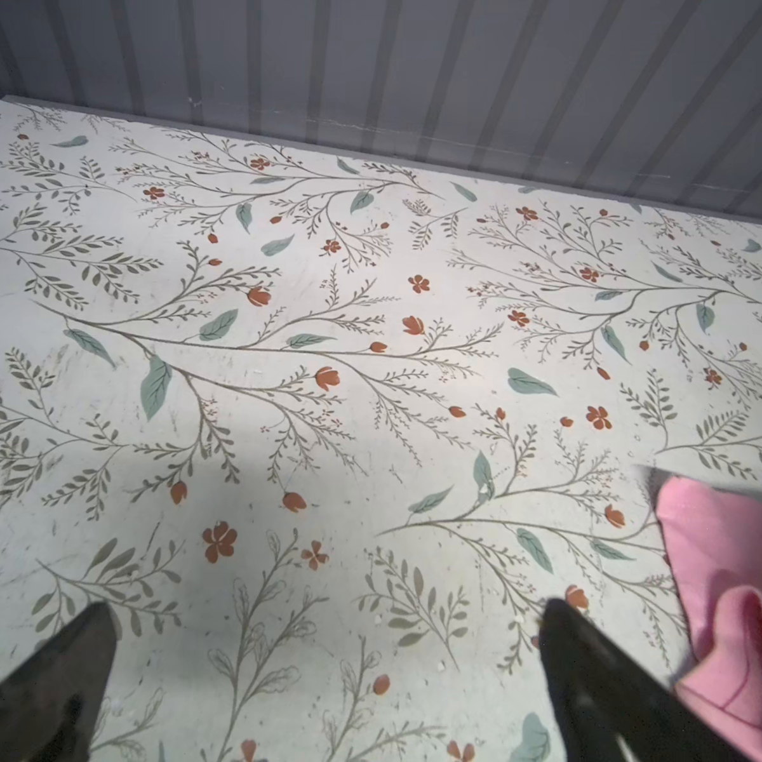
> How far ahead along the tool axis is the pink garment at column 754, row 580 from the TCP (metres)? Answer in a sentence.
Projected onto the approach axis, the distance from the fingertips to the pink garment at column 754, row 580 comes to 0.090 metres.
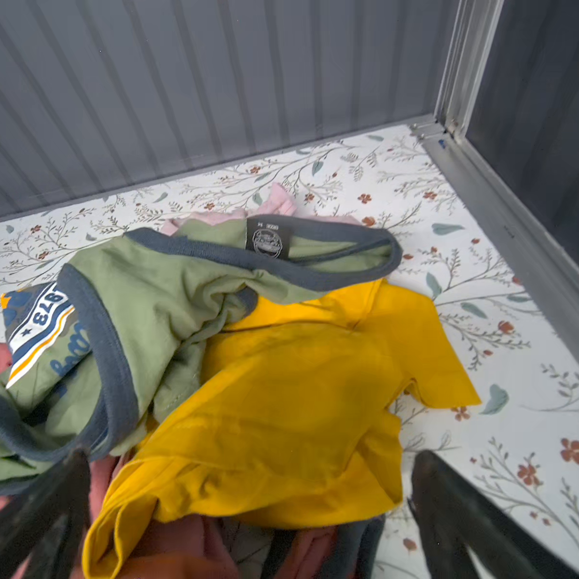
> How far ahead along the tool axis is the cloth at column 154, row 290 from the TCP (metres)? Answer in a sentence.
Projected onto the approach axis, the distance from the fingertips to the cloth at column 154, row 290 comes to 0.117 metres.
